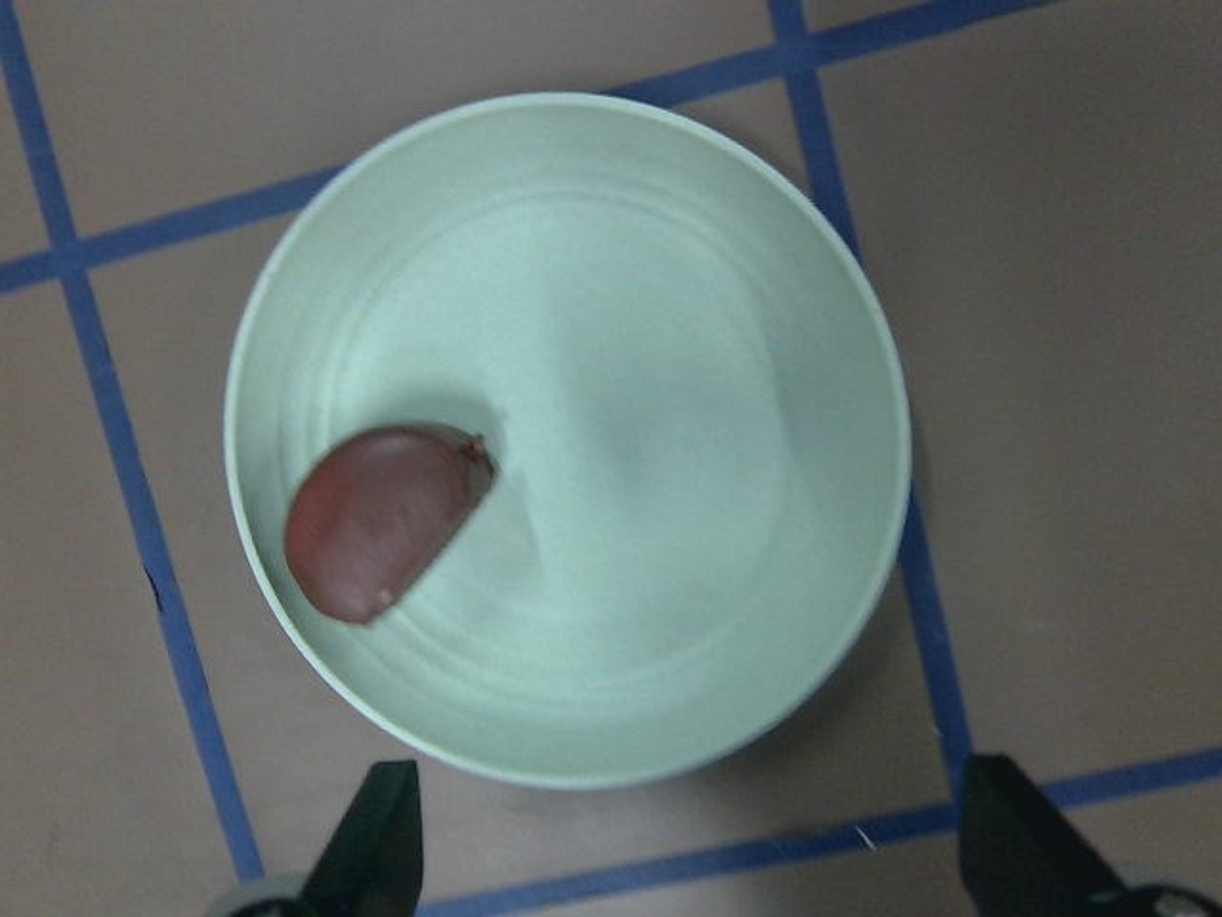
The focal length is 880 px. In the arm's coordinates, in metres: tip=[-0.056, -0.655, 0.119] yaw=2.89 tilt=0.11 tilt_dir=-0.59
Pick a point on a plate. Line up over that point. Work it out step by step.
Plate: pixel (575, 277)
Where the gripper would land: (694, 620)
Offset right in the picture ≈ -0.035 m
Offset up in the picture ≈ 0.106 m
Picture right, in the arm's axes = (cos(yaw), sin(yaw)) = (cos(2.89), sin(2.89)) = (-0.969, 0.249)
Picture up, in the arm's axes = (-sin(yaw), cos(yaw)) = (-0.249, -0.969)
Move = offset right * picture right + offset up * picture up = -0.035 * (-0.969, 0.249) + 0.106 * (-0.249, -0.969) = (0.008, -0.111) m
Target = tip + move = (-0.056, -0.655) + (0.008, -0.111) = (-0.048, -0.766) m
Distance to move = sqrt(0.008^2 + (-0.111)^2) = 0.111 m
Lined up to begin with (within 0.02 m)? 0.111 >= 0.02, so no
